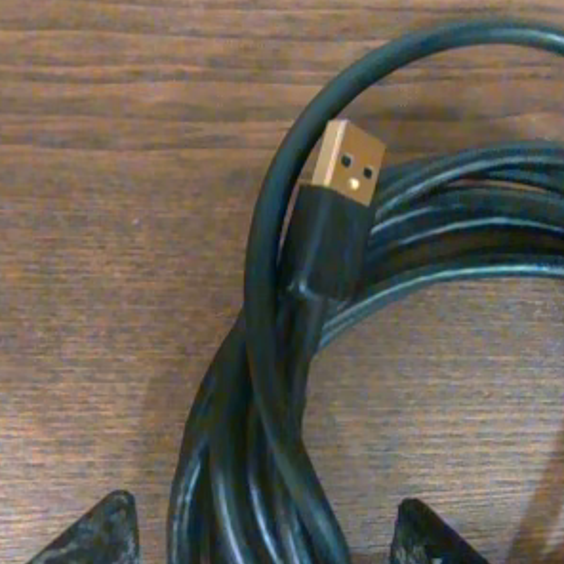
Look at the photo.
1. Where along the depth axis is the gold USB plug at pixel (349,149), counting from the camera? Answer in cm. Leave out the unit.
11.0
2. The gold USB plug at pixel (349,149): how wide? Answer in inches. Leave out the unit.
0.5
